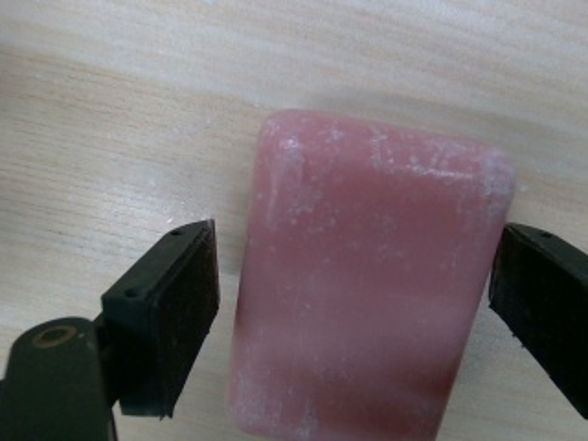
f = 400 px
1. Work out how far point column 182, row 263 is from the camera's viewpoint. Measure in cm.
7.6 centimeters
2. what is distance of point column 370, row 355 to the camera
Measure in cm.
8.7 centimeters
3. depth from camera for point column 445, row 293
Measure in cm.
7.9 centimeters
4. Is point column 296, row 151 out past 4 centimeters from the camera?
yep
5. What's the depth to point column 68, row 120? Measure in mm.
109 millimeters
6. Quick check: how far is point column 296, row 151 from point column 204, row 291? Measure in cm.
3.7 centimeters
